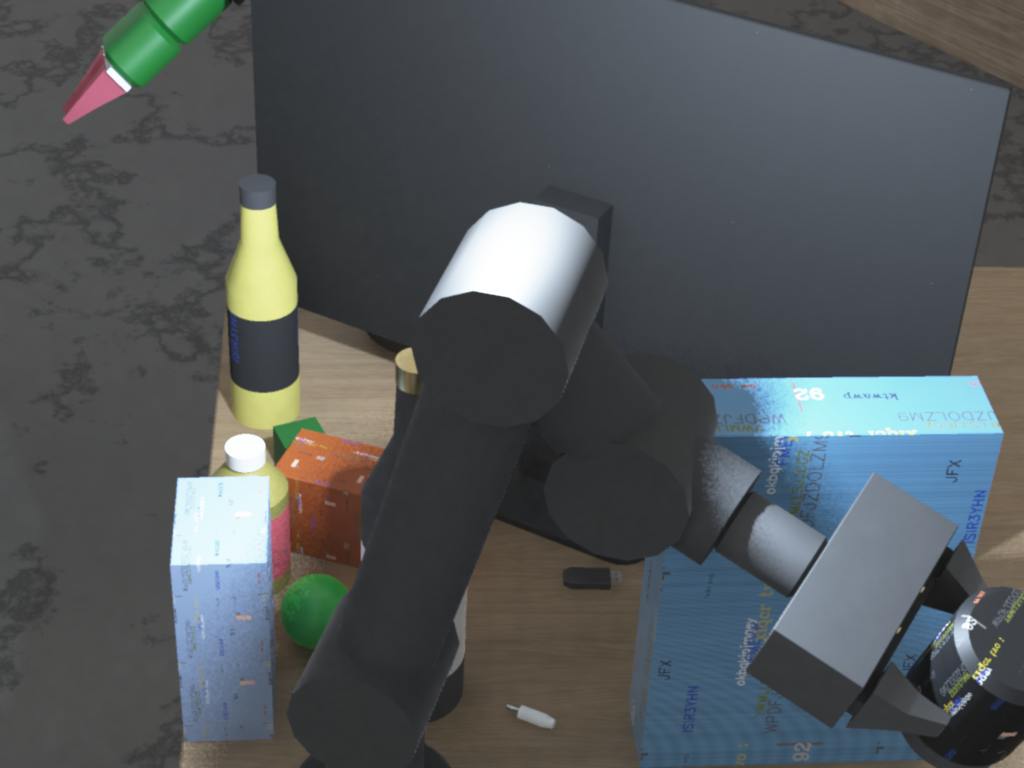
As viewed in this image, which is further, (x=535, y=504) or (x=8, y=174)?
(x=8, y=174)

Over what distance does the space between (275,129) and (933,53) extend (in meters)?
3.17

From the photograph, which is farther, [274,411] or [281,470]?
[274,411]

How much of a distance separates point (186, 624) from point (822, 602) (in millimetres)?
461

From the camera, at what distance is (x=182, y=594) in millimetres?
1312

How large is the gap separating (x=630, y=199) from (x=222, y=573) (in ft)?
1.41

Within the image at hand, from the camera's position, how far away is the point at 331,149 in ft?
5.25

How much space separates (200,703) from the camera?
1374 millimetres

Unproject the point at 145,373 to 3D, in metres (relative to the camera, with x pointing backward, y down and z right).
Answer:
(-3.358, -0.018, -0.635)

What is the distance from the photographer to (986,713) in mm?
1082

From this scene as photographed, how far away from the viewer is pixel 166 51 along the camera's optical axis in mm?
1644

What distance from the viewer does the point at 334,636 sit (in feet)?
4.07

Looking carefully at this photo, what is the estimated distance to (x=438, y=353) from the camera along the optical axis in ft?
3.41

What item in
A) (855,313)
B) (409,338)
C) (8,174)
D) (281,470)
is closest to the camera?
(855,313)

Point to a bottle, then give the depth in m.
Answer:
[262, 314], 1.626 m

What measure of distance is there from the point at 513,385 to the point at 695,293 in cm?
48.3

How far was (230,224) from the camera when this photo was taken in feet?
12.35

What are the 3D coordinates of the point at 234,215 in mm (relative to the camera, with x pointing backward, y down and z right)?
(-3792, -330, -543)
